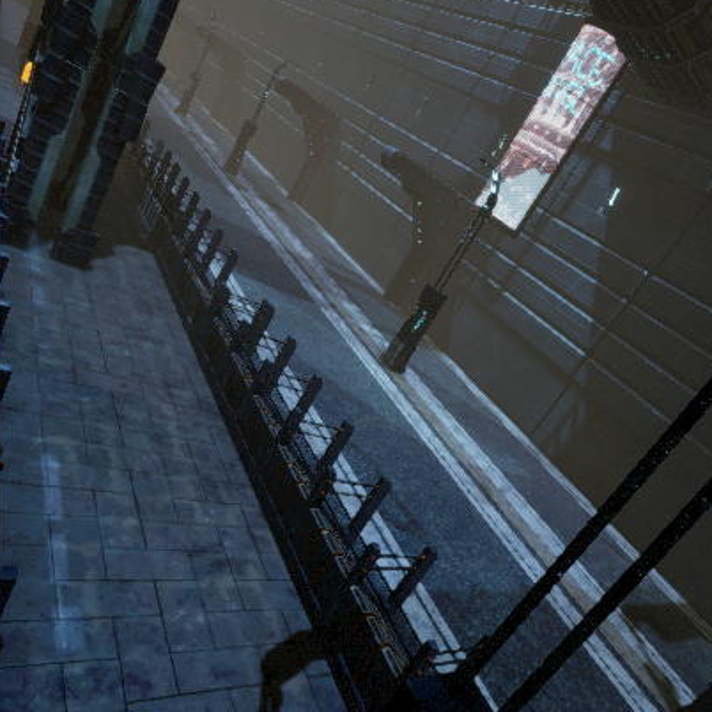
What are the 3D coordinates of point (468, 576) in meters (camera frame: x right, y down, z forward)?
(1.78, 3.47, 8.35)

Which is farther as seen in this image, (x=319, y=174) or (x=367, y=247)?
(x=319, y=174)

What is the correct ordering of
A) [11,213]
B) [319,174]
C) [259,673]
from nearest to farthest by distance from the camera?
[259,673], [11,213], [319,174]

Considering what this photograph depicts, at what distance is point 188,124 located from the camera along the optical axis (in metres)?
36.0

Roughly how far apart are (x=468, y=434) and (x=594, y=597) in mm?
5394

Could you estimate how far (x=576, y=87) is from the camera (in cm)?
1938

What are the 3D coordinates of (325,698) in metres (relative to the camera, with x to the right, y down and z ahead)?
(-0.29, 3.34, 5.22)

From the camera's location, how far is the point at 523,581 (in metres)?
9.03

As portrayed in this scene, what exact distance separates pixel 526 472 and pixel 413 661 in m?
10.2

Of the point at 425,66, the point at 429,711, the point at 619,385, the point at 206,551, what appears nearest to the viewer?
the point at 429,711

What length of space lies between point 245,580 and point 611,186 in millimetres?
16323

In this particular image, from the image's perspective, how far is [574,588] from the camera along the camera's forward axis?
969 cm

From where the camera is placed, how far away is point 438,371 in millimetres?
18284

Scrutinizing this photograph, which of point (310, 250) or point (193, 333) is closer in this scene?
point (193, 333)

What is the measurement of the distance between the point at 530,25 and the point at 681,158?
31.7ft

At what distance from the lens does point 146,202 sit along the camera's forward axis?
15384mm

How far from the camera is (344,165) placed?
30622mm

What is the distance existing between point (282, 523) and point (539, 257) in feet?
47.6

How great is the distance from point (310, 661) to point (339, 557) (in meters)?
1.08

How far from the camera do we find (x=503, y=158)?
20579 mm

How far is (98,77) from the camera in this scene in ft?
39.9

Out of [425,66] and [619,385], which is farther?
[425,66]

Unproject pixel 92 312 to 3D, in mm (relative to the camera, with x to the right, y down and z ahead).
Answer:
(-4089, -588, 9942)
